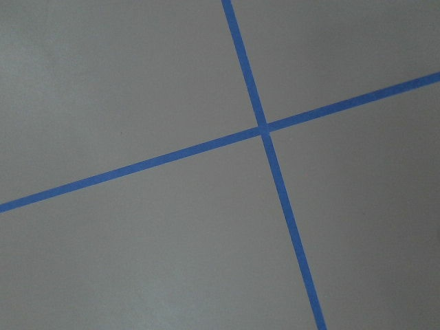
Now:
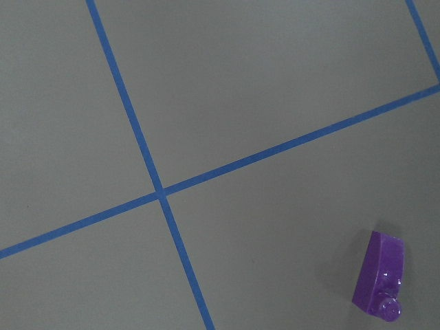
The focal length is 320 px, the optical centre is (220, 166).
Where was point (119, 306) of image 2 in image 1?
[211, 245]
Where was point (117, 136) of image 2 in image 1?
[220, 61]
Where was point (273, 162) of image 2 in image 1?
[401, 101]
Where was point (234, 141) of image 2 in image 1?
[355, 73]
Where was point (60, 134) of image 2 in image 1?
[158, 56]
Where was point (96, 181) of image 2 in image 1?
[194, 110]
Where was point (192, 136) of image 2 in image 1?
[305, 64]
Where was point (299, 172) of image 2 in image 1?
[432, 115]
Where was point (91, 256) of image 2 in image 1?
[185, 190]
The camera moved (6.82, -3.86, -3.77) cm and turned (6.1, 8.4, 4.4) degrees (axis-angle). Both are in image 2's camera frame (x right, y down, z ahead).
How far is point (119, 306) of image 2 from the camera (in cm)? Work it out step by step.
Match in image 1: (211, 245)
Lens distortion: small
Corrected for the turn = (211, 245) rotated by (-6.1, -8.4, -4.4) degrees = (170, 286)
Parallax in x = 170 - 119 = 51 px
Pixels from centre = 170 - 220 = -50 px
Depth = (focal length * move right - pixels from centre * move ahead) / parallax = (320 * 6.82 - (-50) * (-3.77)) / 51 = (2182.4 - 188.5) / 51 = 1993.9 / 51 = 39.1 cm
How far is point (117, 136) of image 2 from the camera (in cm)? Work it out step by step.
Match in image 1: (220, 61)
Lens distortion: small
Corrected for the turn = (220, 61) rotated by (-6.1, -8.4, -4.4) degrees = (167, 99)
Parallax in x = 167 - 117 = 50 px
Pixels from centre = 167 - 220 = -53 px
Depth = (focal length * move right - pixels from centre * move ahead) / parallax = (320 * 6.82 - (-53) * (-3.77)) / 50 = (2182.4 - 199.81) / 50 = 1982.59 / 50 = 39.7 cm
